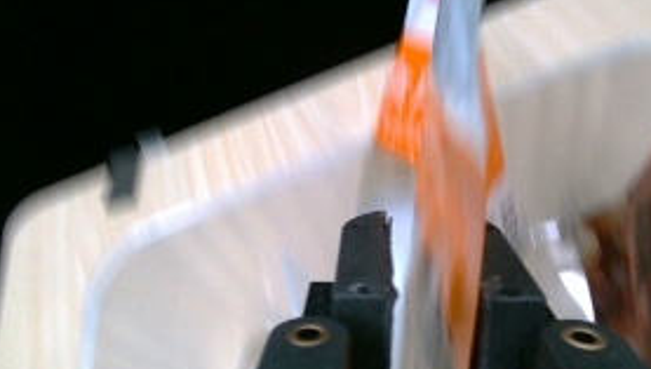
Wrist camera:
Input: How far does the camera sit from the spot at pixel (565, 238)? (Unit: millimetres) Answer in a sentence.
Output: The z-distance from the camera to the spot at pixel (565, 238) is 239 millimetres.
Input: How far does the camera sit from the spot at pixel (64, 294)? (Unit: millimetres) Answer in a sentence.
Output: The z-distance from the camera to the spot at pixel (64, 294) is 316 millimetres.
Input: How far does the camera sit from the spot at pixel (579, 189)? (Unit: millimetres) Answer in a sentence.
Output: The z-distance from the camera to the spot at pixel (579, 189) is 237 millimetres.
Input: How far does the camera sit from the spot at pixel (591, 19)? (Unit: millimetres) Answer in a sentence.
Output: The z-distance from the camera to the spot at pixel (591, 19) is 331 millimetres.
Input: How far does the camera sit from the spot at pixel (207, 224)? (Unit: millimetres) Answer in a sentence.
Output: The z-distance from the camera to the spot at pixel (207, 224) is 197 millimetres.
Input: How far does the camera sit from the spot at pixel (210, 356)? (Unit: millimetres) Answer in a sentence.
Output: The z-distance from the camera to the spot at pixel (210, 356) is 235 millimetres.
